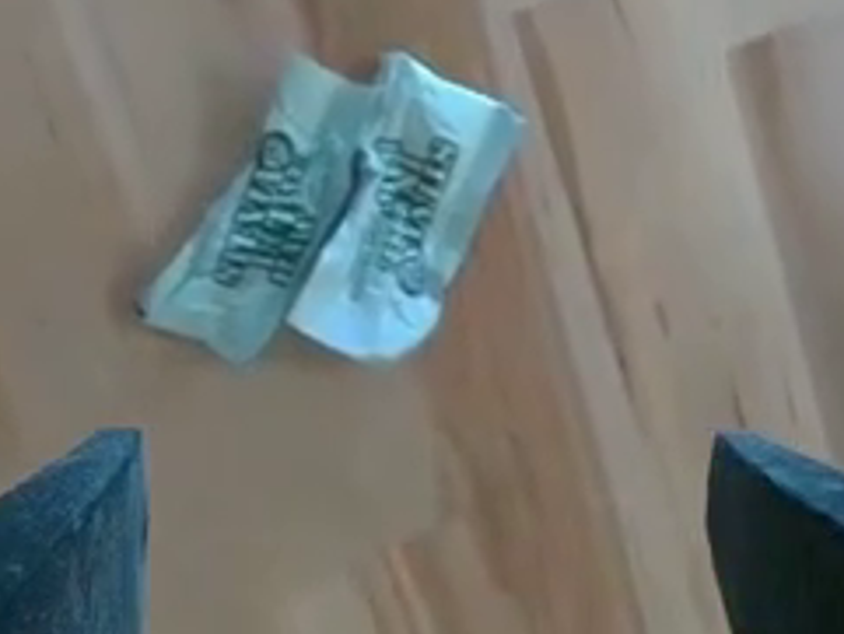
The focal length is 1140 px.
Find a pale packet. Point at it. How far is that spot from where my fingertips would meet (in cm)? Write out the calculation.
Where the fingertips would meet: at (446, 474), depth ≈ 10.9 cm
Pale packet: at (439, 138), depth ≈ 23.1 cm
Forward = object depth − fingertip depth = 23.1 − 10.9 = 12.2 cm
Right of the fingertips ≈ 1.1 cm
Down from the fingertips ≈ -4.8 cm
Distance = √(forward² + right² + down²) = √(12.2² + 1.1² + (-4.8)²) = 13.2 cm
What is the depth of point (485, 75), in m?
0.236
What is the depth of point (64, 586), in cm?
8.1
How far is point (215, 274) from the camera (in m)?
0.223
